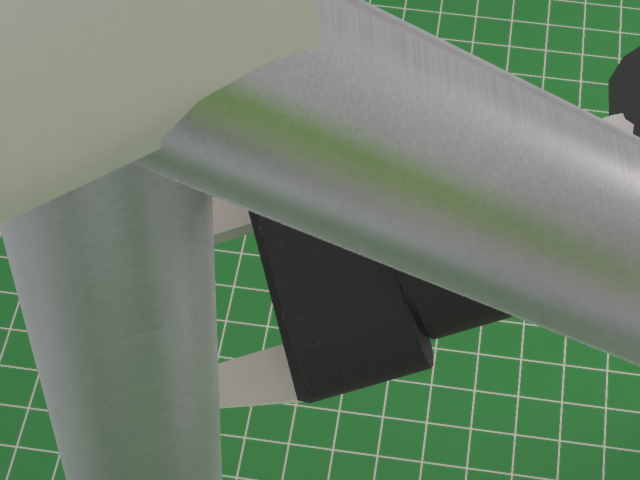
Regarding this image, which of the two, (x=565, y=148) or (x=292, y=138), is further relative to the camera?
(x=565, y=148)

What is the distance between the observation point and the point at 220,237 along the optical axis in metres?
0.553

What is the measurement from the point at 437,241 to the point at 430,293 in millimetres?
230

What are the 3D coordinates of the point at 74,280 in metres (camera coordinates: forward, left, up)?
(0.294, 0.050, -0.008)

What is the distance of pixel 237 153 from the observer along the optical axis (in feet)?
0.839

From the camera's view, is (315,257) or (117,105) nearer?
(117,105)

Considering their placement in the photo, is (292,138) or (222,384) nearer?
(292,138)

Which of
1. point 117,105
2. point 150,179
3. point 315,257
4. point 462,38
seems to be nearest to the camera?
point 117,105

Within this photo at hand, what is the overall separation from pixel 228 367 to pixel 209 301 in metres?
0.207

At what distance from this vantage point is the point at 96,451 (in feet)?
1.201

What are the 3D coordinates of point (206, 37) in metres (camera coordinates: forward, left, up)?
(0.239, 0.019, 0.034)

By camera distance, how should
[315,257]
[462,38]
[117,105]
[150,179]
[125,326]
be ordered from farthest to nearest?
[462,38], [315,257], [125,326], [150,179], [117,105]

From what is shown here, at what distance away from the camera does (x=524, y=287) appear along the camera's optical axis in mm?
288

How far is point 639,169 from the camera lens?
0.294 m

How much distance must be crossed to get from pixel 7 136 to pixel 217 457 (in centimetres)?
19.7

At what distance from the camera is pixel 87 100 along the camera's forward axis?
0.233 m

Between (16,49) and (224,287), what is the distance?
813mm

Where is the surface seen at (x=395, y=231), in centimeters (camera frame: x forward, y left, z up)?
(27.3, -1.4, 0.2)

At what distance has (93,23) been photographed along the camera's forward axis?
0.229m

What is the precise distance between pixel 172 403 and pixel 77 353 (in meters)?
0.036

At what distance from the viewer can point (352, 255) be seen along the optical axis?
1.691ft

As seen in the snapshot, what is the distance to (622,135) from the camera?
300 millimetres

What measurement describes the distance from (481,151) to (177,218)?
6.2 cm
